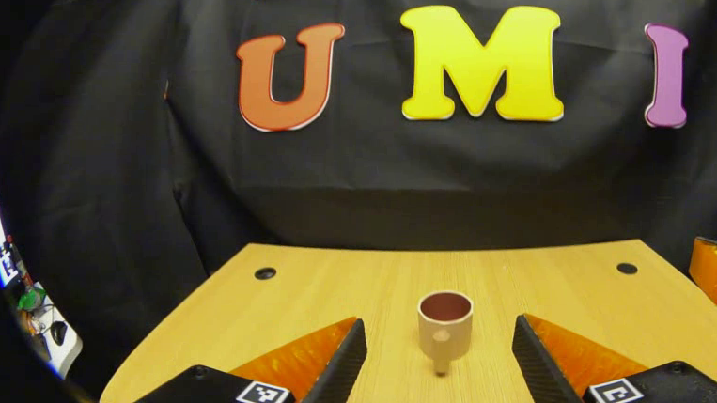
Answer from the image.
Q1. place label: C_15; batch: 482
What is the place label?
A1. C_15

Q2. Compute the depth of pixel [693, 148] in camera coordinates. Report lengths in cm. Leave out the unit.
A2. 36.4

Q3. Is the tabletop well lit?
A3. Yes, the tabletop is brightly lit.

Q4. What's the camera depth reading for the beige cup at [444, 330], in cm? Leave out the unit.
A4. 29.9

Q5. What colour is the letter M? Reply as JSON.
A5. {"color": "yellow"}

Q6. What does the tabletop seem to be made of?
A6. The tabletop seems to be made of light wood or a wood-look laminate.

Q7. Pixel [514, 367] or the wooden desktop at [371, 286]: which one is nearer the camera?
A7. pixel [514, 367]

